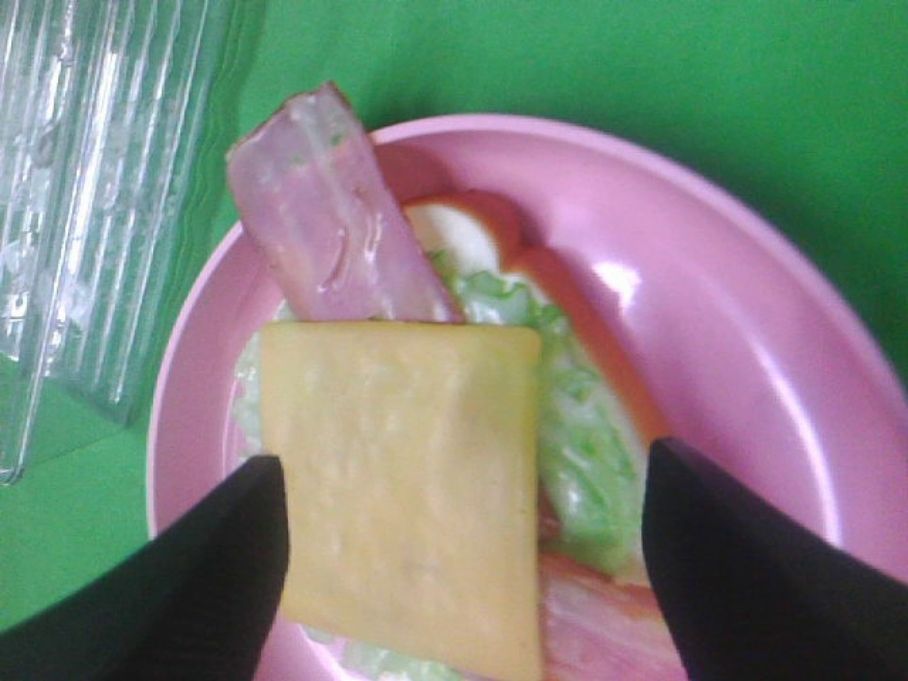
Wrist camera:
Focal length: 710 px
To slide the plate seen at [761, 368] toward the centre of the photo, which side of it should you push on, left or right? Right.
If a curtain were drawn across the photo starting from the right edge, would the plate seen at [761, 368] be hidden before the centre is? Yes.
